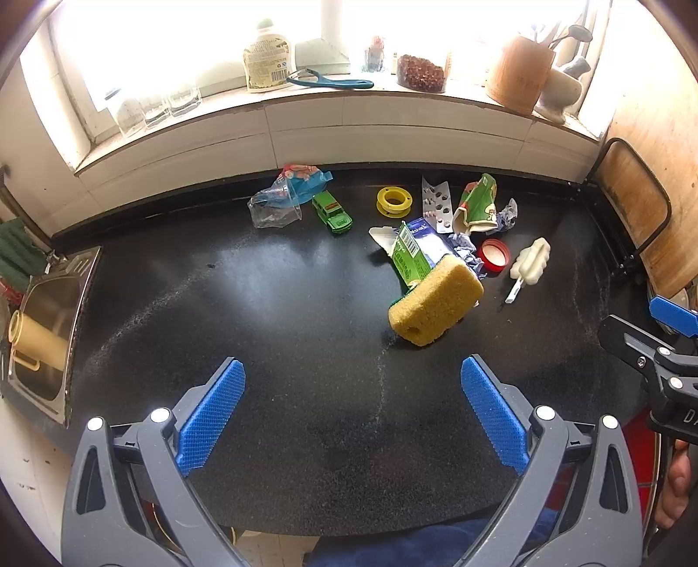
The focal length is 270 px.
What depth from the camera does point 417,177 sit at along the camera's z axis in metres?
0.435

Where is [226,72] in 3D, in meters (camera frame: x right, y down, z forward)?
(-0.202, -0.347, 0.303)

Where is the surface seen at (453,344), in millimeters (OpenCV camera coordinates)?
(131, 78, 313)

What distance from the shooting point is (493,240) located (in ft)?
1.220

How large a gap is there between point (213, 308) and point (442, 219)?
36.8 centimetres

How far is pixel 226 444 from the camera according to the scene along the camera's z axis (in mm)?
251

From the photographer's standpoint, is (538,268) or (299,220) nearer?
(538,268)

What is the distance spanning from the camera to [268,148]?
0.377m

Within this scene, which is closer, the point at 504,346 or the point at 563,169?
the point at 504,346

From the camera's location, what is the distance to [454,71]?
1.036 ft

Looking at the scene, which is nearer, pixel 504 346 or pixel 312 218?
pixel 504 346

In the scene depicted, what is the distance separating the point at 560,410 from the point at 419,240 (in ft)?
1.065

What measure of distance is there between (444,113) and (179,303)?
49.7 centimetres

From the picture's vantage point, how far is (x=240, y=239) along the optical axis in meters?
0.395

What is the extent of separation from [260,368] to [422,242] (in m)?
0.264

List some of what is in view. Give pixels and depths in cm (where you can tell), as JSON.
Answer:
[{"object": "yellow spool", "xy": [393, 201], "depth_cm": 42.5}, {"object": "clear plastic bag", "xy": [279, 202]}, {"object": "steel sink", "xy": [59, 301]}, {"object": "window sill", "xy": [276, 93]}, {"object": "black counter", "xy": [261, 314], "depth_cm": 33.4}, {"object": "green toy car", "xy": [332, 213], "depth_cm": 38.8}]

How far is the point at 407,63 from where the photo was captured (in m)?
0.289

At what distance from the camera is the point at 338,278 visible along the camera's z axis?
0.359 metres
